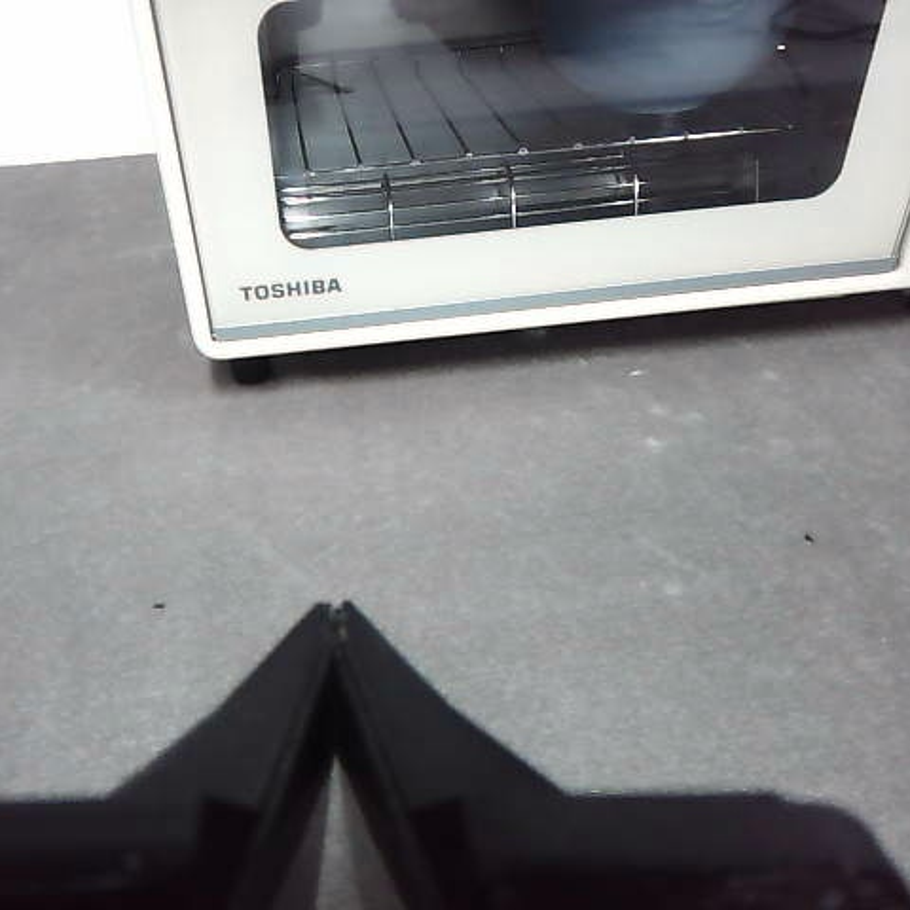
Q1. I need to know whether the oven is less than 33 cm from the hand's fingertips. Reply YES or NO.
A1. YES

